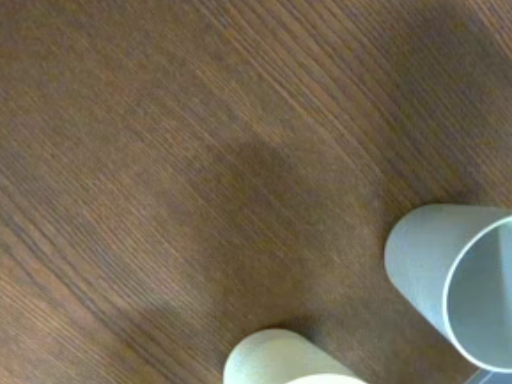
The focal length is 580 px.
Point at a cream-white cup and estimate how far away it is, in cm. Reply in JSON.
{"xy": [495, 271], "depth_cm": 32.0}
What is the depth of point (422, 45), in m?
0.314
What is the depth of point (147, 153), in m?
0.310
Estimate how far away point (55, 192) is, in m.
0.309
